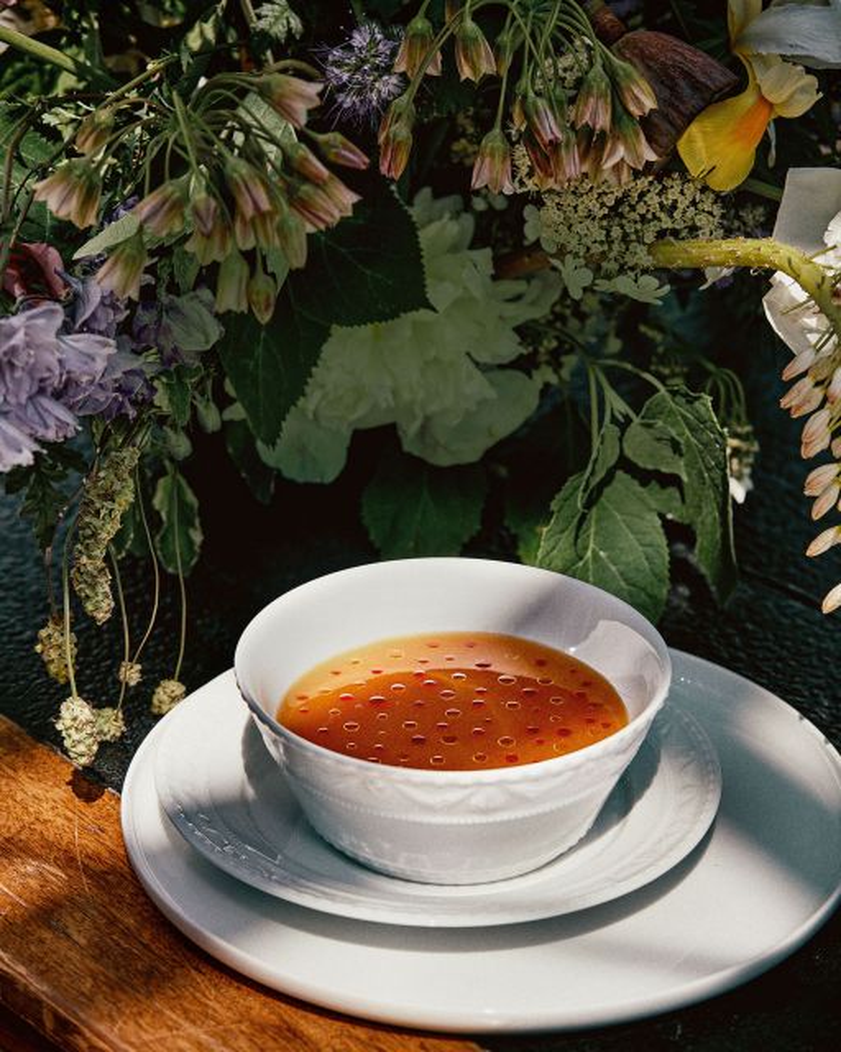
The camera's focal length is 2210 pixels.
The picture puts the white saucer located at <337, 885> at a depth of 653 millimetres.
The picture puts the white ceramic bowl at a depth of 631 millimetres.
The picture puts the bowl rim located at <460, 773> at a depth of 626 millimetres.
The picture puts the point at <197, 615> at a depth of 876 millimetres.
